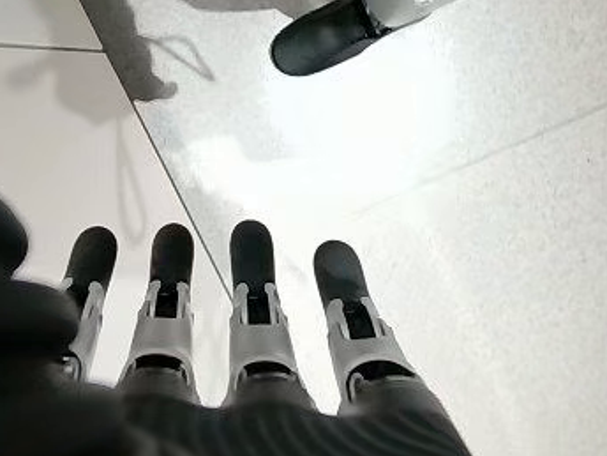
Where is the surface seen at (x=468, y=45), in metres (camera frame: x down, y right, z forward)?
(-0.209, 0.183, 0.654)

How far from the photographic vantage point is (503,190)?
703 millimetres

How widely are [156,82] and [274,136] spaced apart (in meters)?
0.157

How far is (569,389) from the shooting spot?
0.761m

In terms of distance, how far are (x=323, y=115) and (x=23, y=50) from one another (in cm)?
38.2

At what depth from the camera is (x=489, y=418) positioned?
2.472ft

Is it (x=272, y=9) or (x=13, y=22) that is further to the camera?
(x=272, y=9)

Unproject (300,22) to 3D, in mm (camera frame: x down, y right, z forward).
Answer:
(-231, 0, 606)

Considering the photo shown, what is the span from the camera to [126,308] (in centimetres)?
35.1

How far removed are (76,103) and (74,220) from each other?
122mm

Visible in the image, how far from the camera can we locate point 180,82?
24.55 inches

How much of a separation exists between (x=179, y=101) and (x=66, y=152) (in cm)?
30.1

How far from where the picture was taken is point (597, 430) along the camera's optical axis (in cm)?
77.5

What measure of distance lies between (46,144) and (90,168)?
58 mm

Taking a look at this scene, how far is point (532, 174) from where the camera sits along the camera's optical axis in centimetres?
70.2

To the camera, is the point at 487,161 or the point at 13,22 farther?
the point at 487,161

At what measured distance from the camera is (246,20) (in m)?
0.615

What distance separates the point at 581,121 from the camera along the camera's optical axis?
2.273ft

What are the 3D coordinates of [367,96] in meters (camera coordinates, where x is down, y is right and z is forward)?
(-0.154, 0.074, 0.656)

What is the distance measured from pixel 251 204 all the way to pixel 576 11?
0.414m
